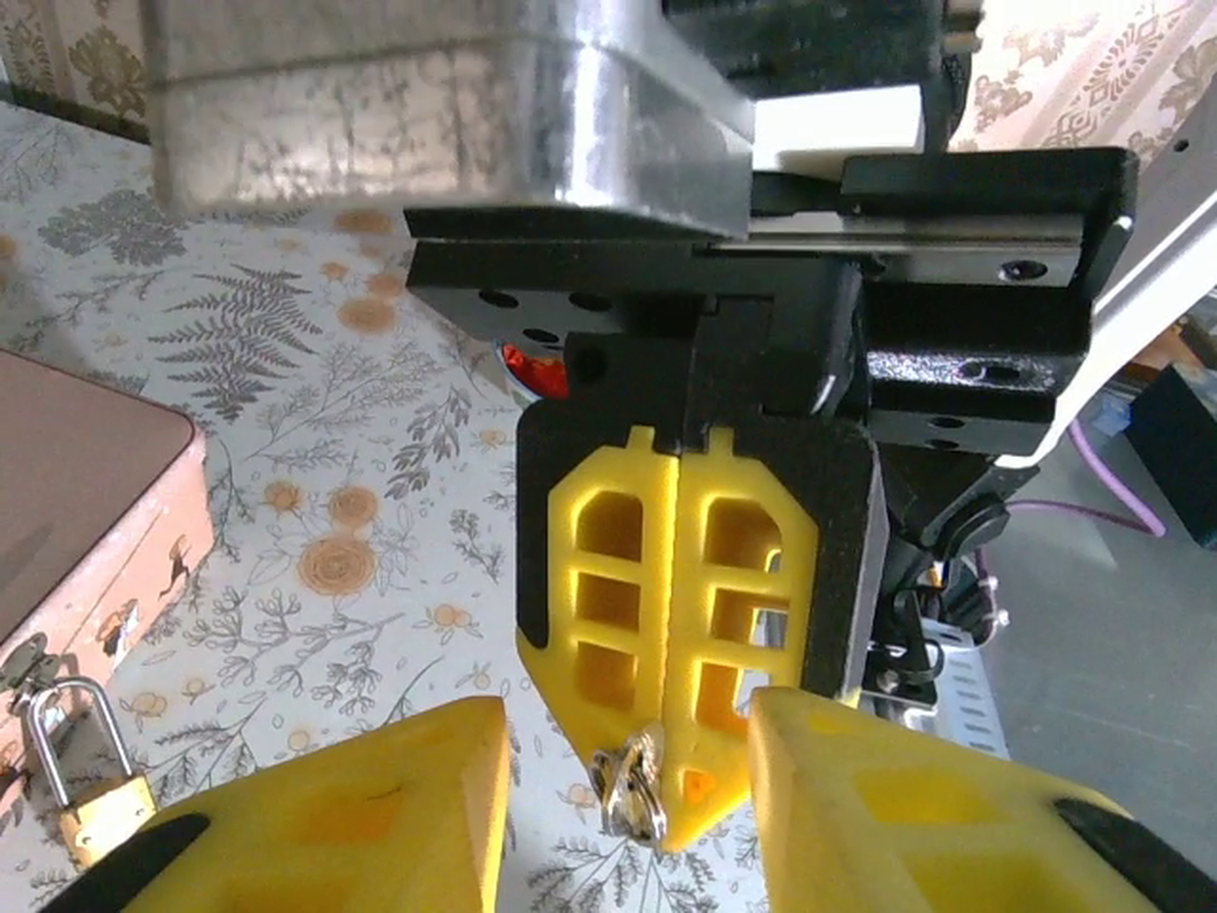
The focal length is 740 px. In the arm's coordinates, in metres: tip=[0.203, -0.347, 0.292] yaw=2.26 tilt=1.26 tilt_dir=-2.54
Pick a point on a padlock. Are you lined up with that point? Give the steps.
Padlock: pixel (111, 809)
Where the gripper would land if lowered vertically: (596, 785)
Error right in the image ≈ -0.140 m
Error up in the image ≈ 0.065 m, ignoring height (the point only appears below the landing spot because of the viewpoint)
Image right, in the arm's axes = (cos(yaw), sin(yaw)) = (cos(2.26), sin(2.26)) = (-0.636, 0.772)
Image up, in the arm's axes = (-sin(yaw), cos(yaw)) = (-0.772, -0.636)
Move = error right × image right + error up × image up = -0.140 × (-0.636, 0.772) + 0.065 × (-0.772, -0.636) = (0.039, -0.149) m
Target = tip + move = (0.203, -0.347) + (0.039, -0.149) = (0.242, -0.496) m
Distance to move = √(0.039² + (-0.149)²) = 0.154 m
Lined up (within 0.02 m)? 0.154 ≥ 0.02, so no
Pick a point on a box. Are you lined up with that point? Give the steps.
Box: pixel (103, 485)
Where the gripper would land if lowered vertically: (596, 785)
Error right in the image ≈ -0.174 m
Error up in the image ≈ 0.165 m
Image right, in the arm's axes = (cos(yaw), sin(yaw)) = (cos(2.26), sin(2.26)) = (-0.636, 0.772)
Image up, in the arm's axes = (-sin(yaw), cos(yaw)) = (-0.772, -0.636)
Move = error right × image right + error up × image up = -0.174 × (-0.636, 0.772) + 0.165 × (-0.772, -0.636) = (-0.017, -0.239) m
Target = tip + move = (0.203, -0.347) + (-0.017, -0.239) = (0.186, -0.586) m
Distance to move = √((-0.017)² + (-0.239)²) = 0.240 m
Lined up (within 0.02 m)? 0.240 ≥ 0.02, so no
